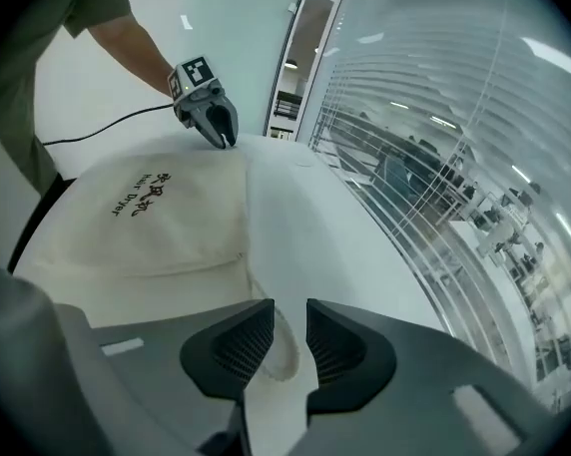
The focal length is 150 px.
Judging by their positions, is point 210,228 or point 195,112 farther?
point 195,112

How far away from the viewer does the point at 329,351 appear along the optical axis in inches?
3.00

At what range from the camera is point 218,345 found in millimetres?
54

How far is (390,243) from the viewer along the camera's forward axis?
0.215 m

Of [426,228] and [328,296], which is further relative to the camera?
[426,228]

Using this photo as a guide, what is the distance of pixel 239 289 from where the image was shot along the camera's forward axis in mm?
127

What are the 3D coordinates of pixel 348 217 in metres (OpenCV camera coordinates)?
(0.105, -0.018, 0.237)

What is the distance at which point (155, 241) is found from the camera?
13.4 cm

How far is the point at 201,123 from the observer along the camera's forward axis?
244mm

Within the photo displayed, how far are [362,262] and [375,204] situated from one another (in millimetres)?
143

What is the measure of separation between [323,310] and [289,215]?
14.2cm

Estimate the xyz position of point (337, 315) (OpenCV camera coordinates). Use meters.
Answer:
(0.031, 0.052, 0.078)

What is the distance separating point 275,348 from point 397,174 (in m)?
0.304

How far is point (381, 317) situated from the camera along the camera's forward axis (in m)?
0.068

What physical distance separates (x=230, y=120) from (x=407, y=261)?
1.434ft

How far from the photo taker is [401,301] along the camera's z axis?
0.472 ft

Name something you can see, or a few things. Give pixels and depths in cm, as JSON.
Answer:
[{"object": "drawstring", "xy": [289, 352], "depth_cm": 10.1}, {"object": "bag", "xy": [149, 227], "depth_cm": 14.3}]

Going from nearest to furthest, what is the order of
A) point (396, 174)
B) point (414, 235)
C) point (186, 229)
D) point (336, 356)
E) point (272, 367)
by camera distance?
point (336, 356)
point (272, 367)
point (186, 229)
point (414, 235)
point (396, 174)
